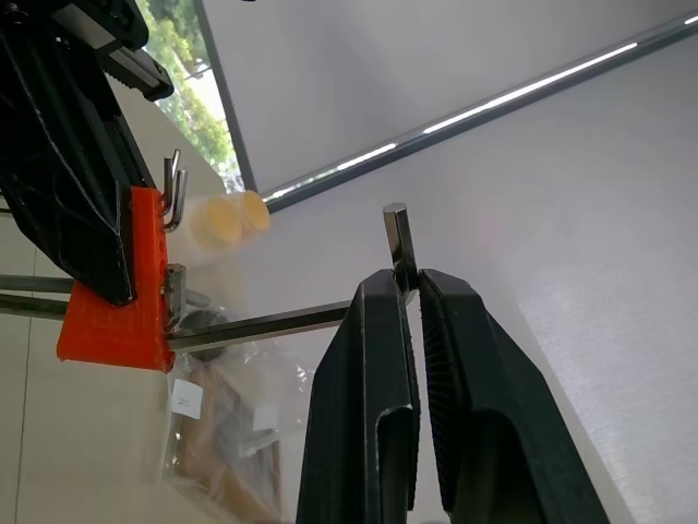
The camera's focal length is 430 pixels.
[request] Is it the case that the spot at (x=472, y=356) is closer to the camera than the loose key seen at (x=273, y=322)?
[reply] yes
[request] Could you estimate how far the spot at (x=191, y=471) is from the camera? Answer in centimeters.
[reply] about 36.3 cm
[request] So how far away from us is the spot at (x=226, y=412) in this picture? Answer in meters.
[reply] about 0.425 m
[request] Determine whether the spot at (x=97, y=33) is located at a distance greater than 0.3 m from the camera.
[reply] no
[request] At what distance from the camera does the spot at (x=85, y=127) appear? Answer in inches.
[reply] about 4.4 in
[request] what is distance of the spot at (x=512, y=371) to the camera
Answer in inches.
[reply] about 2.6 in
